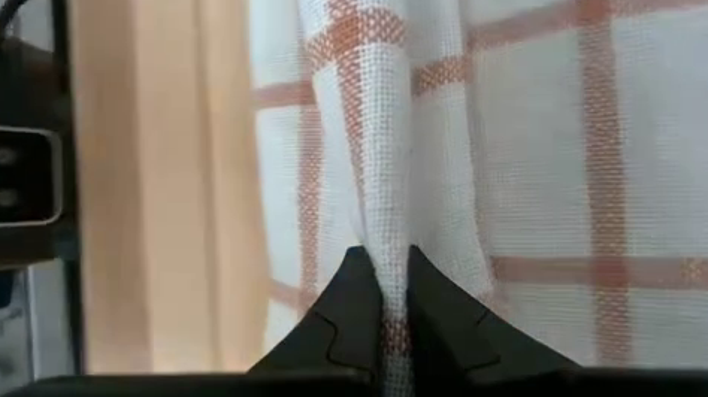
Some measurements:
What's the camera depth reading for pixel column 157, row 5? 17.2cm
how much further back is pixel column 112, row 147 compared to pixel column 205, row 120 2.8cm
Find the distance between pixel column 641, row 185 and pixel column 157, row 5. 16.6cm
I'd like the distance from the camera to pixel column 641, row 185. 12.2cm
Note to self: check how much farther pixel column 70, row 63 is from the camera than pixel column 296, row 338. 13.8cm
